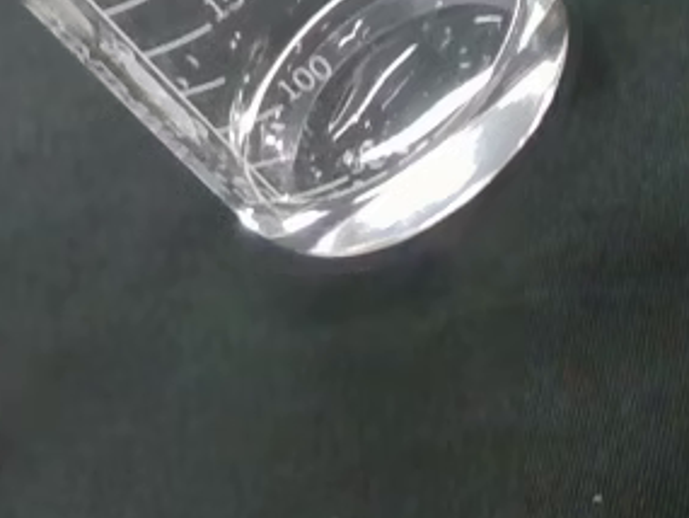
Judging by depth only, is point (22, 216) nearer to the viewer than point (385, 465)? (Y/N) N
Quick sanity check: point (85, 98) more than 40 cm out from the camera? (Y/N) N
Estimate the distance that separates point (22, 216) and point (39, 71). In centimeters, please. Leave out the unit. 5.0
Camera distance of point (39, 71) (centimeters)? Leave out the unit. 34.6
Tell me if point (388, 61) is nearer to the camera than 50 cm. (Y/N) Y
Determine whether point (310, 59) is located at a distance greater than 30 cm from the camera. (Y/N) N
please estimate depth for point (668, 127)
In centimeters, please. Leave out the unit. 21.9
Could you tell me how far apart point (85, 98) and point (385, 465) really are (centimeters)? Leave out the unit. 14.7
